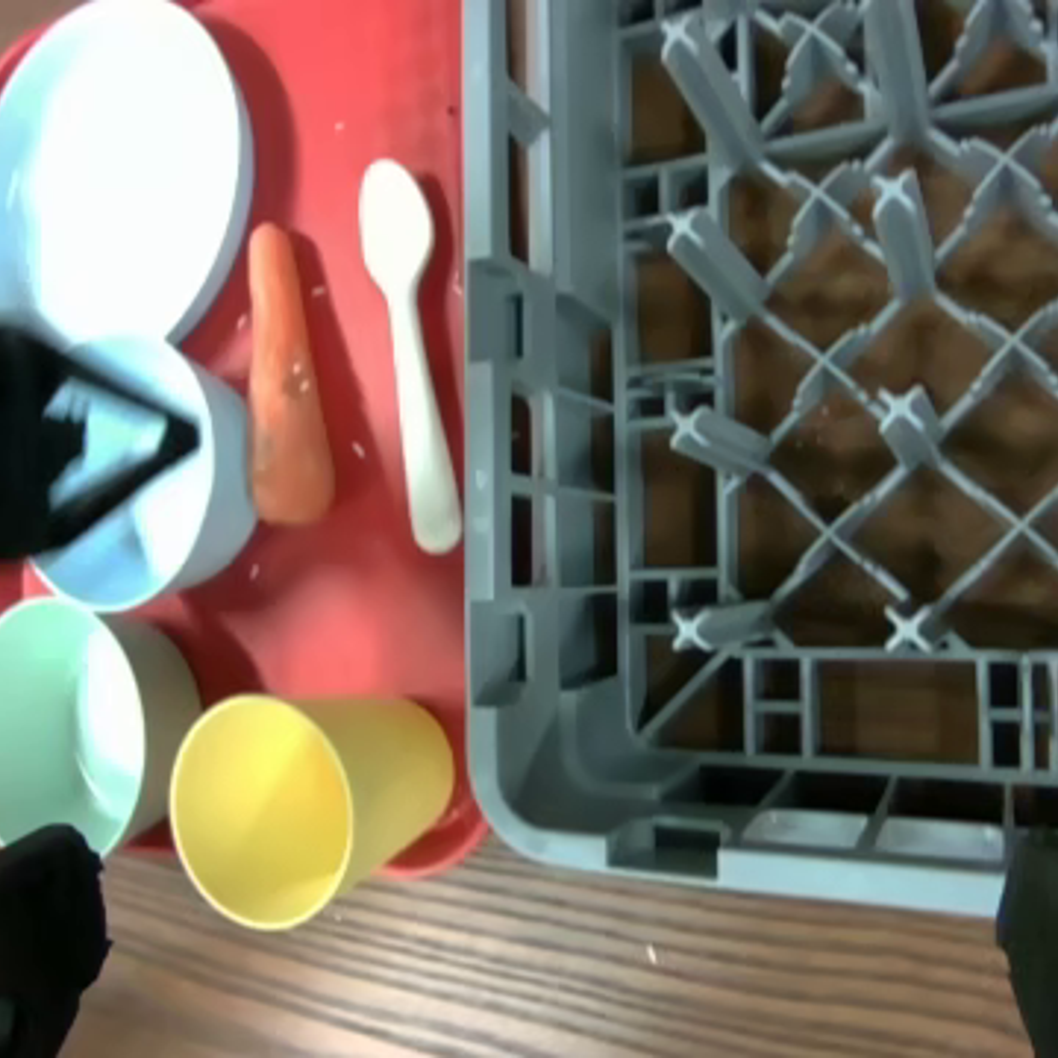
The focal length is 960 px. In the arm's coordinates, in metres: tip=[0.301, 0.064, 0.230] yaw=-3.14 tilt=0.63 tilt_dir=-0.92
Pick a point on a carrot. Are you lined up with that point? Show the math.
Carrot: pixel (295, 474)
Spot straight below the gripper: (844, 674)
Gap right in the picture: about -0.208 m
Gap up in the picture: about 0.071 m
Picture right, in the arm's axes = (cos(yaw), sin(yaw)) = (cos(-3.14), sin(-3.14)) = (-1.000, -0.002)
Picture up, in the arm's axes = (-sin(yaw), cos(yaw)) = (0.002, -1.000)
Move = gap right * picture right + gap up * picture up = -0.208 * (-1.000, -0.002) + 0.071 * (0.002, -1.000) = (0.208, -0.071) m
Goal = tip + move = (0.301, 0.064) + (0.208, -0.071) = (0.509, -0.007) m
Distance to move = sqrt(0.208^2 + (-0.071)^2) = 0.220 m
Lined up (within 0.02 m)? 0.220 >= 0.02, so no
